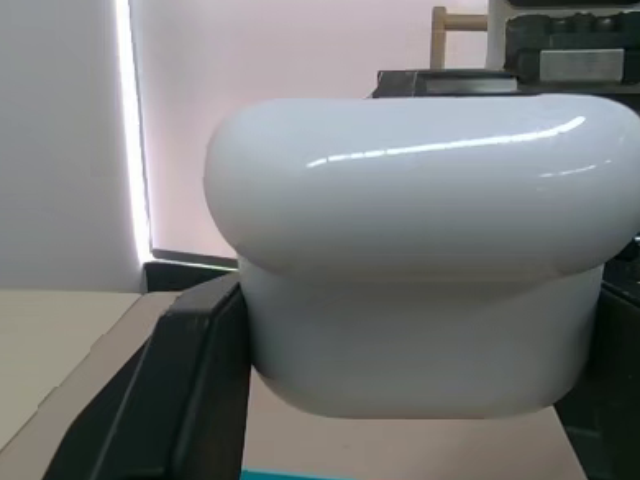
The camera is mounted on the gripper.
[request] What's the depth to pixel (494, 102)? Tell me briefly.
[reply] About 3.0 inches from the camera.
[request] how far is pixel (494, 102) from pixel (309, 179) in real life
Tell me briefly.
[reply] Straight line: 1.0 inches.
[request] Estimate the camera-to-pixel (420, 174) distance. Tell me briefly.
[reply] It's 2.8 inches away.
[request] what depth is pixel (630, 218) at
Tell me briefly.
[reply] 2.8 inches from the camera.
